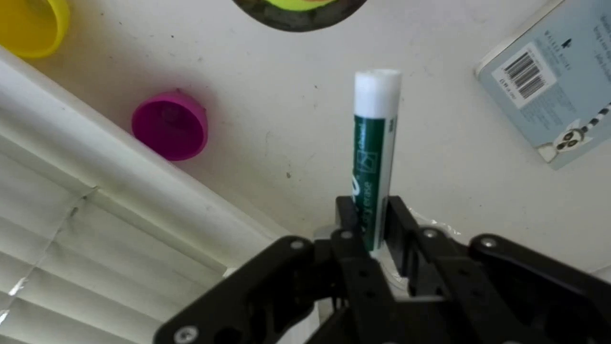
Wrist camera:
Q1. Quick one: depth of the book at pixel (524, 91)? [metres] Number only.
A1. 0.310

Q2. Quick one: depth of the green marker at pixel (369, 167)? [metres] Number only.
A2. 0.147

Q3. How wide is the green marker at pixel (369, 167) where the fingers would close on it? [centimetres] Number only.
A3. 1.6

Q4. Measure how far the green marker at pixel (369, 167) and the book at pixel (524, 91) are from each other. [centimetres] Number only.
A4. 24.4

